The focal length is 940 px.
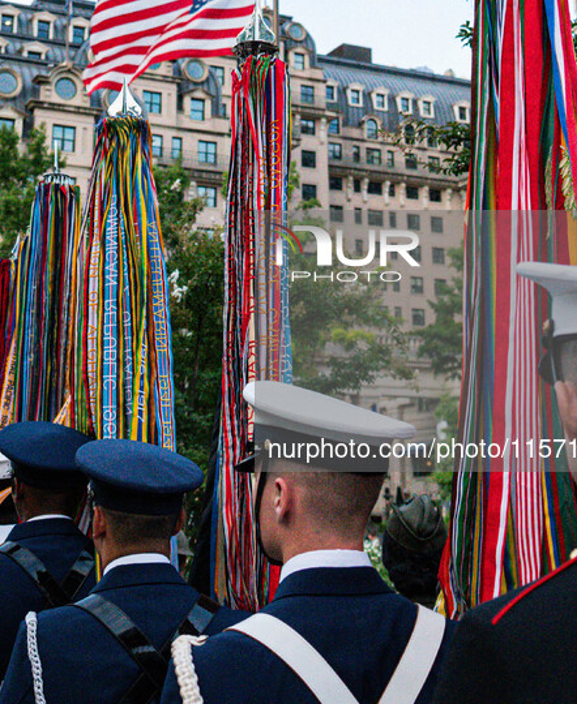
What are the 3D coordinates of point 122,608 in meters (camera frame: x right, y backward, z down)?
(-0.50, -2.82, 0.77)

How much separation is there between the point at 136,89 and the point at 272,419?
48.0 m

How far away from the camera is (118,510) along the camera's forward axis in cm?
300

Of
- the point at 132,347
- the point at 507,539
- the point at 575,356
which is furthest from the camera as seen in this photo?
the point at 132,347

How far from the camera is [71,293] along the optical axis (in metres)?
6.55

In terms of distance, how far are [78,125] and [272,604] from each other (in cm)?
4659

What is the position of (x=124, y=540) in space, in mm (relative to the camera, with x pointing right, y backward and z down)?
(-520, -2974, 599)

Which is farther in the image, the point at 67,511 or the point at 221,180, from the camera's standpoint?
the point at 221,180

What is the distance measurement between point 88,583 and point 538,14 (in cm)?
264

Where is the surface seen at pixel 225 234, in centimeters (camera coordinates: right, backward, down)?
(-37, -548, -69)

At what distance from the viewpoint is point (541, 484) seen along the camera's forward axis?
2.89 metres

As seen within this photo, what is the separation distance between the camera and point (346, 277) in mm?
3010

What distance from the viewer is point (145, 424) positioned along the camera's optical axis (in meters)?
5.33

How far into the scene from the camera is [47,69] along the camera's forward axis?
50410 mm

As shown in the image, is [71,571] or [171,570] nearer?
[171,570]

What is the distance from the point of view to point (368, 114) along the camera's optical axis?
2532 inches

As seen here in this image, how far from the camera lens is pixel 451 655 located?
1433 mm

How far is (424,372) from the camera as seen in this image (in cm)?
290

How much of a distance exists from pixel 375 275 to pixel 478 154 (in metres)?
0.64

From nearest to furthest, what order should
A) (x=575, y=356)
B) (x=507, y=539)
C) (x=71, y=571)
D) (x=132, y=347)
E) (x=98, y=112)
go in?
(x=575, y=356) < (x=507, y=539) < (x=71, y=571) < (x=132, y=347) < (x=98, y=112)

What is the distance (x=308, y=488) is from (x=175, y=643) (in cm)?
47

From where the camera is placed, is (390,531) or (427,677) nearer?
(427,677)

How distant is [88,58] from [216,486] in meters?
51.1
